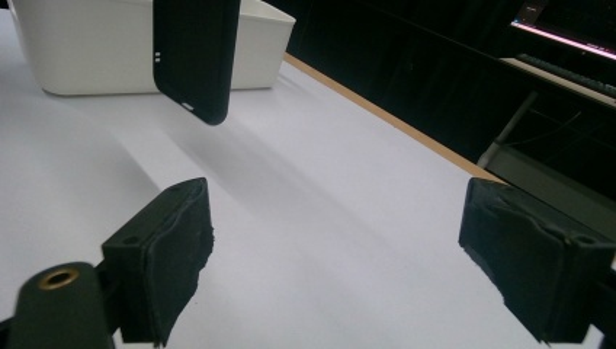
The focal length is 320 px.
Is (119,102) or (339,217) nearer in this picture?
(339,217)

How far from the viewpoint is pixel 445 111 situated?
1.875m

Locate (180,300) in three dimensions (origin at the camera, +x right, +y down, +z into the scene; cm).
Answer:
(-3.1, 3.1, 7.7)

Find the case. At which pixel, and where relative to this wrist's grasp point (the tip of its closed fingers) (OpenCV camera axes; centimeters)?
[196,50], offset (-7.5, -8.1, 7.5)

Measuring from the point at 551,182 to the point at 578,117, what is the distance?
0.328 m

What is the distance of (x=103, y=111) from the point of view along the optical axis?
288mm

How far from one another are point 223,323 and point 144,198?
107 mm

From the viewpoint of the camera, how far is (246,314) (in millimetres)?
176

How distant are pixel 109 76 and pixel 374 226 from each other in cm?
28.1

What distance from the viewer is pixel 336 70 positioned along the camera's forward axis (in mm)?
1639

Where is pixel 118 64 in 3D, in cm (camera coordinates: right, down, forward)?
(-17.7, -10.3, 29.4)

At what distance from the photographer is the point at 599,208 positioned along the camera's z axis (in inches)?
53.18

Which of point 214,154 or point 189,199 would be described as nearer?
point 189,199

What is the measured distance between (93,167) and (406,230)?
25.5cm

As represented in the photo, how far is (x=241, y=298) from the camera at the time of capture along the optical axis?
183 millimetres

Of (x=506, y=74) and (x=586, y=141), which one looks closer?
(x=506, y=74)

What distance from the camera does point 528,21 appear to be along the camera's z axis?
4.393 ft

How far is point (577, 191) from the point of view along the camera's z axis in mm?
1395
